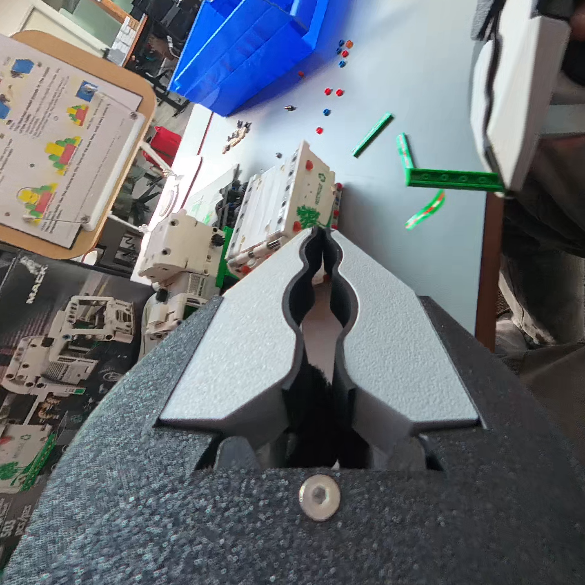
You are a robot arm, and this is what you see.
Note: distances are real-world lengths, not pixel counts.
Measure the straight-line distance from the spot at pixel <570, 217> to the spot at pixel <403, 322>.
15.6 in
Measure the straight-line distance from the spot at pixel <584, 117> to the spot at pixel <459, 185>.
3.2 in
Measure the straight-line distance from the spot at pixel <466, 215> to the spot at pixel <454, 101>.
3.9 in
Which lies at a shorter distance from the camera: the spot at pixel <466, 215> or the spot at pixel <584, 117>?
the spot at pixel <584, 117>
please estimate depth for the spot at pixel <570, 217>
13.3 in
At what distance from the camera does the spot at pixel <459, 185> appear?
5.2 in
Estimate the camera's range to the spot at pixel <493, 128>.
5.0 in
